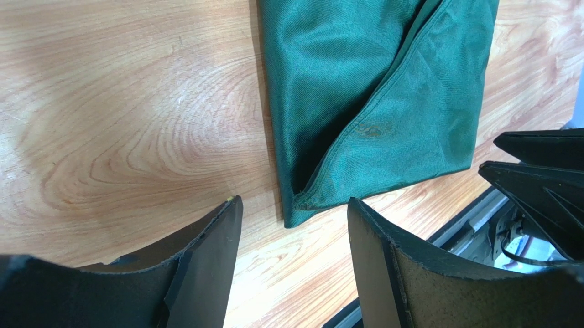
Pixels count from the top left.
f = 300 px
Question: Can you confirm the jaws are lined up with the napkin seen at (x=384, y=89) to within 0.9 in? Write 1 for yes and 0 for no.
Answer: 0

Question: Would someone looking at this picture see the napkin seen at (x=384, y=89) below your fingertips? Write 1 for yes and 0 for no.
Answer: 0.

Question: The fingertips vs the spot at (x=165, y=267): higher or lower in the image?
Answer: Higher.

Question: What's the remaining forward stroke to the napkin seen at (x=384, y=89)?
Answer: About 8.3 cm.

